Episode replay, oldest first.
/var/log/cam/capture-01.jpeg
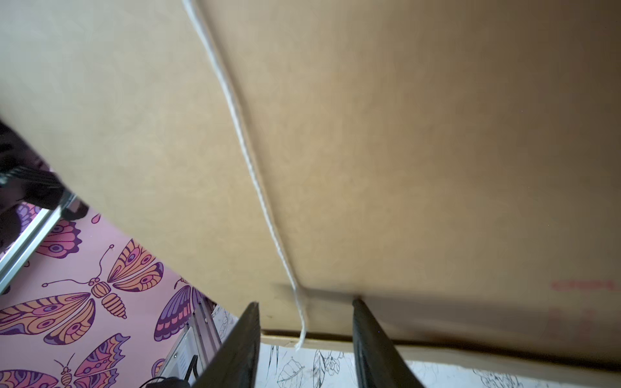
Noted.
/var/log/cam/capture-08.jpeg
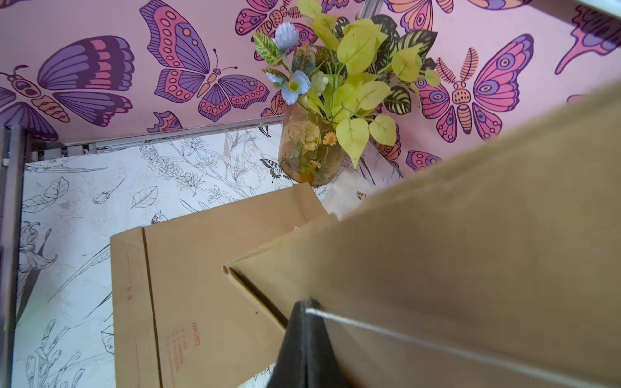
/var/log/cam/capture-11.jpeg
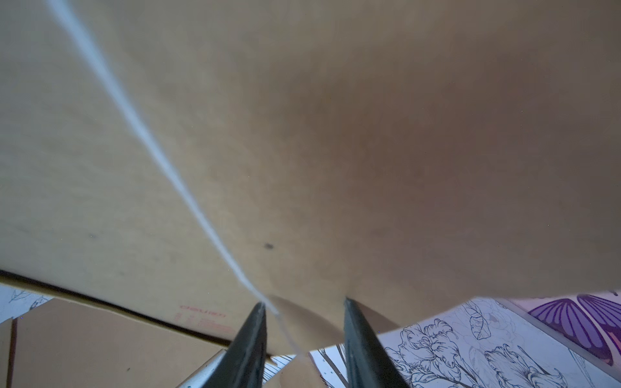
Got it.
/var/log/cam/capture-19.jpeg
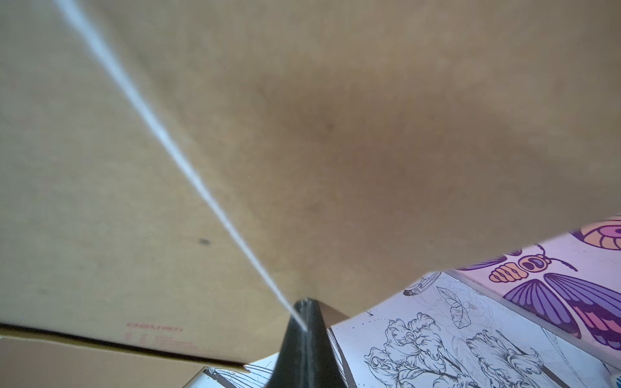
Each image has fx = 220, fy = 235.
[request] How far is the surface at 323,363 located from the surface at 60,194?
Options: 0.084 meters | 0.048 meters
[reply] 0.084 meters
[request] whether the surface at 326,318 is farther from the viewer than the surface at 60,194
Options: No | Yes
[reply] Yes
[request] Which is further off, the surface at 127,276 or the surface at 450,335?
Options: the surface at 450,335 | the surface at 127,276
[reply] the surface at 450,335
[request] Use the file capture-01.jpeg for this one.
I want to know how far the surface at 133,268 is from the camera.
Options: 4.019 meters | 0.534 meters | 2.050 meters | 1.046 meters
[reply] 0.534 meters
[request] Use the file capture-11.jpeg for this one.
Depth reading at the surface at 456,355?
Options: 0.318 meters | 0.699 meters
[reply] 0.318 meters
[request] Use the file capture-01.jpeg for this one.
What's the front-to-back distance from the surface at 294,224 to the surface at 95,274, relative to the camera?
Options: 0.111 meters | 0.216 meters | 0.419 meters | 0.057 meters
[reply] 0.419 meters
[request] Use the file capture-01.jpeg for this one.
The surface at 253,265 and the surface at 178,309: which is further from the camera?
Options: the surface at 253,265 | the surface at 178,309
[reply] the surface at 178,309
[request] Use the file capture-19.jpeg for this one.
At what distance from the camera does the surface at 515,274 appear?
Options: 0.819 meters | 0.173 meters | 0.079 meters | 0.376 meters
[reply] 0.376 meters
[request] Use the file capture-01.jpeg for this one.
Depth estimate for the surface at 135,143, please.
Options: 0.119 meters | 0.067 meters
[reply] 0.067 meters
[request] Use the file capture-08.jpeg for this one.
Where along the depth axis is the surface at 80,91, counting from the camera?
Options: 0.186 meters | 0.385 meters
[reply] 0.385 meters
